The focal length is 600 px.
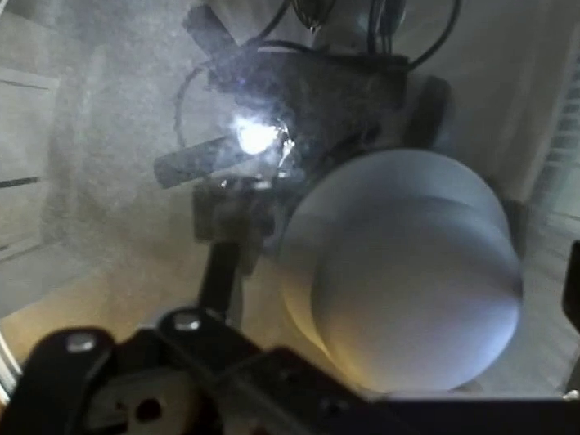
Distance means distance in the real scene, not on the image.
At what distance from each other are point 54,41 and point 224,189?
0.221ft

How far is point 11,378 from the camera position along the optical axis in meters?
0.192

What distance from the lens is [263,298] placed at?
0.205 metres

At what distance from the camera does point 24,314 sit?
7.78 inches

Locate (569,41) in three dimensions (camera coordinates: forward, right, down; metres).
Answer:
(0.189, 0.089, -0.056)

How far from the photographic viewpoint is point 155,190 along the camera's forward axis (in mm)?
194

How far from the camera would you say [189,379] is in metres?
0.107

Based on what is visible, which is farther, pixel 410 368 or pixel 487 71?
pixel 487 71

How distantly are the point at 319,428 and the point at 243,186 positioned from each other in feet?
0.408

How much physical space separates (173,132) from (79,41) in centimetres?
3.8

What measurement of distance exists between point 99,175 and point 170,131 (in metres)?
0.026

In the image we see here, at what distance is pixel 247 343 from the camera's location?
4.29 inches

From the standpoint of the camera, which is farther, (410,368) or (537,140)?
(537,140)

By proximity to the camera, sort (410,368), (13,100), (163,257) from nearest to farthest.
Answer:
1. (410,368)
2. (13,100)
3. (163,257)

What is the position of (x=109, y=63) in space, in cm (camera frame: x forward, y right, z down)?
(17.9, -5.4, -4.6)

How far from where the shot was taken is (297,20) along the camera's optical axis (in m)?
0.185

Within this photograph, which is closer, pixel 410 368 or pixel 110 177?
pixel 410 368

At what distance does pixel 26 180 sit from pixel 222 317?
0.096 meters

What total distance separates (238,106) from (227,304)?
84mm

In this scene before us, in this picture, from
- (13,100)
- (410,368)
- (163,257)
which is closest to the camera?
(410,368)

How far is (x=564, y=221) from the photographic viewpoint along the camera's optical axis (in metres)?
0.205

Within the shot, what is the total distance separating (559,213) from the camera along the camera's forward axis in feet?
0.671

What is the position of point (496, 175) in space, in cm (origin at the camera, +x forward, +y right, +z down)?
(20.2, 7.0, -1.4)
